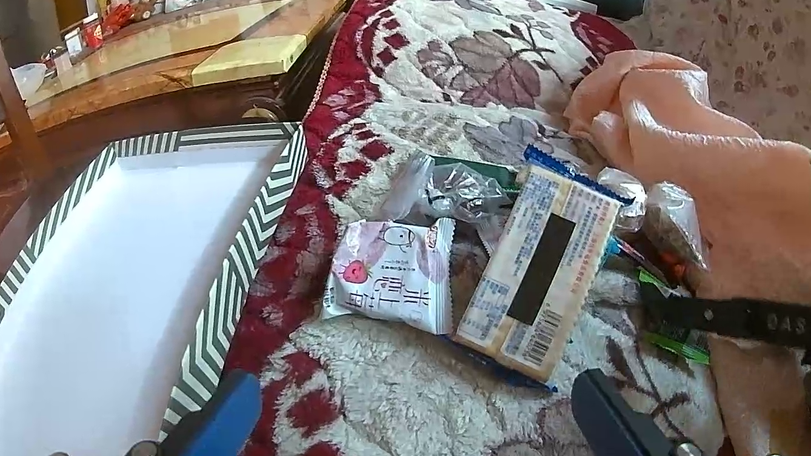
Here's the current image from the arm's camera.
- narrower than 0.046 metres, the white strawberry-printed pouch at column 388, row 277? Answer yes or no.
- No
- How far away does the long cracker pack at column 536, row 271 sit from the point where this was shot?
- 18.5 centimetres
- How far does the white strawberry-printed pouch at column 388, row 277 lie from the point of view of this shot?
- 20.3 centimetres
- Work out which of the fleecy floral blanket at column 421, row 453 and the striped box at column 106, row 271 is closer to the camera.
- The fleecy floral blanket
